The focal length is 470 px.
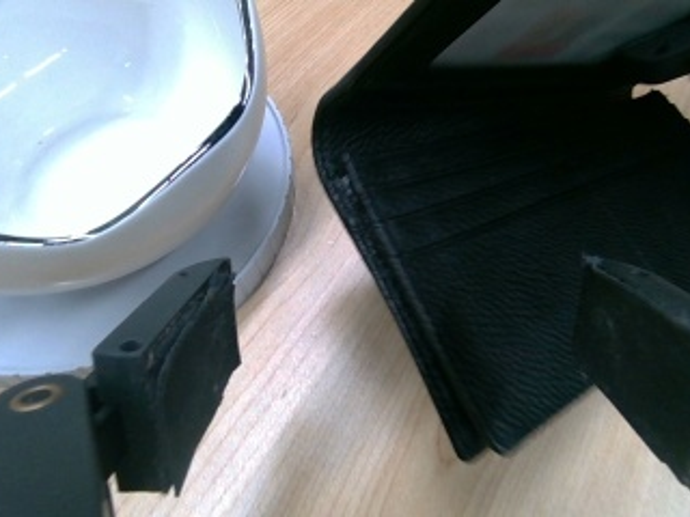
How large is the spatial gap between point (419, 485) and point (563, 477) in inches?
1.95

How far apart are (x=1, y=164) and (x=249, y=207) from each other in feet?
0.315

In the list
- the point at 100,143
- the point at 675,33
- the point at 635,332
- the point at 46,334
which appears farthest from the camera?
the point at 100,143

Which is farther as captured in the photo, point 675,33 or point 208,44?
point 208,44

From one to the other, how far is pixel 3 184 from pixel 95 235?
3.83 inches

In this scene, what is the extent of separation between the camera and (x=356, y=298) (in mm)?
186

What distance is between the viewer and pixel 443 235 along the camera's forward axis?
0.438 ft

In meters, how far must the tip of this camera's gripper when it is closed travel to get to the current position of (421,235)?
0.025

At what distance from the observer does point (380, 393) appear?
0.552 feet

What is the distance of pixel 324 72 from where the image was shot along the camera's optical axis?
24.7cm

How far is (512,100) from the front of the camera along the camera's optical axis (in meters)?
0.165

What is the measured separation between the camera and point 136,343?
68 millimetres

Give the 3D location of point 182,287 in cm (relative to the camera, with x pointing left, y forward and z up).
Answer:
(3.0, 8.6, -0.5)

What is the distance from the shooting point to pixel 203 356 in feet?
0.273

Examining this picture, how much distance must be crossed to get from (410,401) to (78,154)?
0.165 metres

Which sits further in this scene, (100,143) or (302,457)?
(100,143)

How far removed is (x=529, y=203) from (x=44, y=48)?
0.624 ft

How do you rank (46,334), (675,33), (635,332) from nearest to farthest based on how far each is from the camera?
(635,332)
(675,33)
(46,334)

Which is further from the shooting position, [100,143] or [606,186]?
[100,143]

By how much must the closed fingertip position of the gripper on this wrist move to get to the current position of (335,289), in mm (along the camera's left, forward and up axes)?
(16, 74, -5)

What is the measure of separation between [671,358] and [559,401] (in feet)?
0.189

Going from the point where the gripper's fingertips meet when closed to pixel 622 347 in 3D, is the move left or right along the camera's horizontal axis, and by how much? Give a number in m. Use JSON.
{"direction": "right", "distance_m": 0.037}

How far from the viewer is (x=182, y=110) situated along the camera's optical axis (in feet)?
0.616

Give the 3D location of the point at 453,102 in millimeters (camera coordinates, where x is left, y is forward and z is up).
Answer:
(-36, 152, 51)

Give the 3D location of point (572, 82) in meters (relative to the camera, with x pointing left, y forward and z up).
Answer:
(-0.085, 0.172, 0.066)

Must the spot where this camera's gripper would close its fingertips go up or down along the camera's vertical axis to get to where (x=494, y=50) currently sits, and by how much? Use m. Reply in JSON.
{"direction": "up", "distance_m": 0.066}

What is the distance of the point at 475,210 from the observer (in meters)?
0.141
